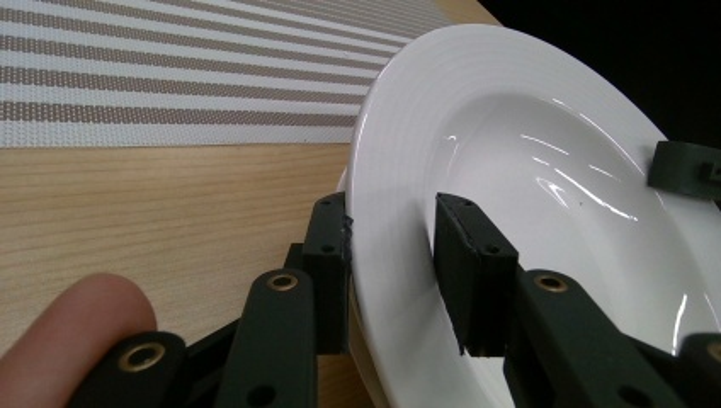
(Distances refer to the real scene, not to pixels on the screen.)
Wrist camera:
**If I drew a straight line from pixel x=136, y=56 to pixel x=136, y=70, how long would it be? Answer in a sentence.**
The vector from pixel x=136, y=56 to pixel x=136, y=70 has a length of 1.1 centimetres.

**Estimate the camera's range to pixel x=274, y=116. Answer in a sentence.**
The z-distance from the camera to pixel x=274, y=116 is 21.3 centimetres.

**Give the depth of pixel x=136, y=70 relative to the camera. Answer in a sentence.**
Relative to the camera, pixel x=136, y=70 sits at a depth of 18.8 centimetres.

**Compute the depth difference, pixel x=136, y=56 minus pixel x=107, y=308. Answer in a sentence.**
Along the depth axis, pixel x=136, y=56 lies beyond pixel x=107, y=308 by 13.2 centimetres.

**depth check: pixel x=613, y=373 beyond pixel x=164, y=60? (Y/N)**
N

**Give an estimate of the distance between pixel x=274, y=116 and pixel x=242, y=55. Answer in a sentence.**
The 3D distance between pixel x=274, y=116 and pixel x=242, y=55 comes to 5.8 centimetres.

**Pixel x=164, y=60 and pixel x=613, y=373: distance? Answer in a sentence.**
The actual distance between pixel x=164, y=60 and pixel x=613, y=373 is close to 23.2 centimetres.

